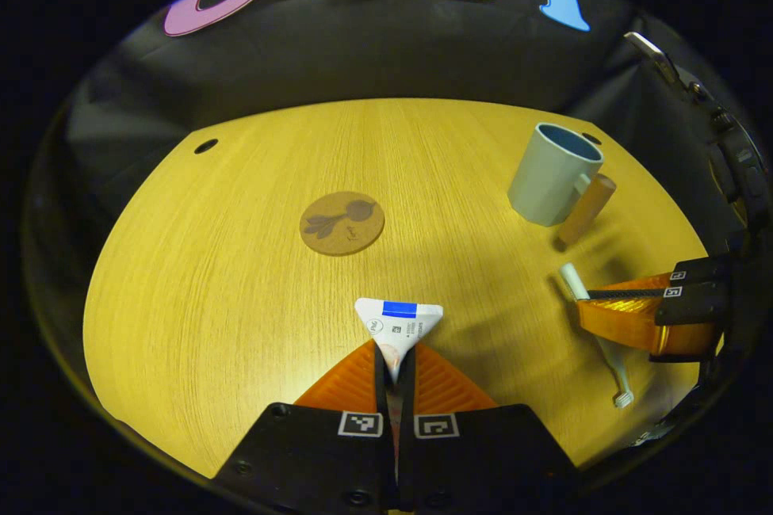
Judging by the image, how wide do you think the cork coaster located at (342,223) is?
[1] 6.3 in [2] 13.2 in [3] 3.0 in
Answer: [3]
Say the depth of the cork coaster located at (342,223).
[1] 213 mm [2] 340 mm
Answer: [1]
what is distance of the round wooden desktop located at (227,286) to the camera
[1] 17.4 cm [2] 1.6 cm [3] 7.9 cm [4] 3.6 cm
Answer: [1]
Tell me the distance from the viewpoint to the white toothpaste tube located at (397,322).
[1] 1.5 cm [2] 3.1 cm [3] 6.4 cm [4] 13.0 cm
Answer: [4]
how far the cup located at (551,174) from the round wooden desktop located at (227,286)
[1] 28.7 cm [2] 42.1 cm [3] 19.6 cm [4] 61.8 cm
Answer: [1]
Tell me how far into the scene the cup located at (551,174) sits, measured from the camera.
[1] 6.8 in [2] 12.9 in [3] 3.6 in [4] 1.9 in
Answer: [1]
